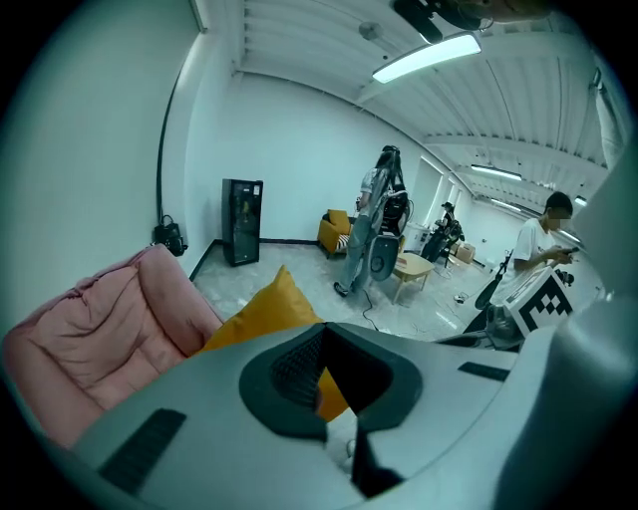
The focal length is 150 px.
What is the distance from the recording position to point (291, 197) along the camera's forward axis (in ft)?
7.766

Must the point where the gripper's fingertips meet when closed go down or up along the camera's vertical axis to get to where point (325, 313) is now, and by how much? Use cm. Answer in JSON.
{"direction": "down", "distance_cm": 54.1}

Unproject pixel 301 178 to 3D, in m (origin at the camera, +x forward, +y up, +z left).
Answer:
(2.286, 1.195, 0.304)

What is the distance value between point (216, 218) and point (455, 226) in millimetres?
4725

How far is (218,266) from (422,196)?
4612mm

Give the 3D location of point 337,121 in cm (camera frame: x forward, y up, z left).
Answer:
(201.1, 218.0, -28.5)

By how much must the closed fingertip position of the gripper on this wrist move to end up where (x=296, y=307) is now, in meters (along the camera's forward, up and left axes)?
(0.207, -0.069, 0.060)

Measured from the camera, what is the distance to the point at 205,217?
1.679 m

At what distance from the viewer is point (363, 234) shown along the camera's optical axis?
145.1 cm

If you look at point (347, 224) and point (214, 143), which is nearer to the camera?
point (214, 143)

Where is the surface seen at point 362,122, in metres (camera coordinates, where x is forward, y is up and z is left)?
(2.119, 2.320, -0.749)

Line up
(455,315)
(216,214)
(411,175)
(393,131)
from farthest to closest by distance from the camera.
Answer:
(411,175) → (393,131) → (216,214) → (455,315)

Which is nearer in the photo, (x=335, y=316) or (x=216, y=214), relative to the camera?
(x=335, y=316)

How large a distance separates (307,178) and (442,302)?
286.9 centimetres

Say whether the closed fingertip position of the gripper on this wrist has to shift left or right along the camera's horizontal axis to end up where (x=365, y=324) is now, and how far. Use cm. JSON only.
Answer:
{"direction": "right", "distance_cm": 42.7}

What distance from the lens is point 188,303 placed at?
0.373 meters

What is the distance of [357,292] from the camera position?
1752 mm

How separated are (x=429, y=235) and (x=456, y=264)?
1.525m

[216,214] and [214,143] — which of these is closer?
[214,143]

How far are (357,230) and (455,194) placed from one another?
202.44 inches

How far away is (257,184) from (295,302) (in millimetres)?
1663

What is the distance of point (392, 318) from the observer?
56.91 inches

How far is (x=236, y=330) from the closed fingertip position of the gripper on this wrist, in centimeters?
31.3

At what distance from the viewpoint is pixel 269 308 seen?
31.5cm

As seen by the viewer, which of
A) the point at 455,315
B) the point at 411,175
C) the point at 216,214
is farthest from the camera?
the point at 411,175

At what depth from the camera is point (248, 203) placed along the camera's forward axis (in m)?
1.592

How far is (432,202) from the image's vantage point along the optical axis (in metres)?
3.621
